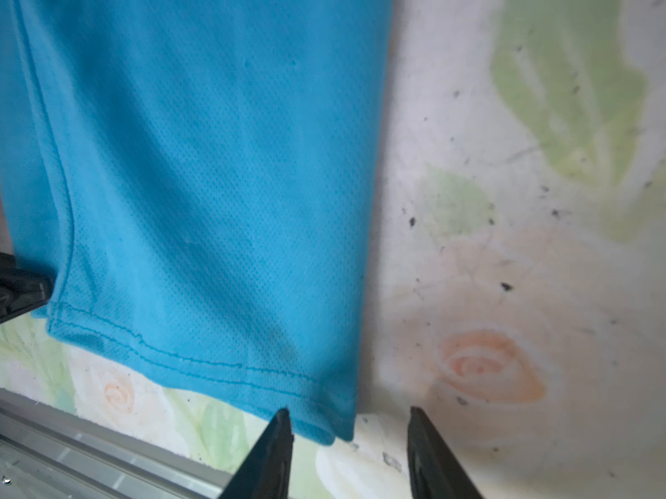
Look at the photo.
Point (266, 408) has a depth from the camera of 11.0 centimetres.
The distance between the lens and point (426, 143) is 8.1 centimetres.
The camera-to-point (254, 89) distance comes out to 9.1 centimetres.
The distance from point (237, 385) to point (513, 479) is 10.5 centimetres.
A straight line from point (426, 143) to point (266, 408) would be 10.6 centimetres long.
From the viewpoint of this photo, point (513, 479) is 8.7 centimetres away.
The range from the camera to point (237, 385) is 11.4 centimetres.
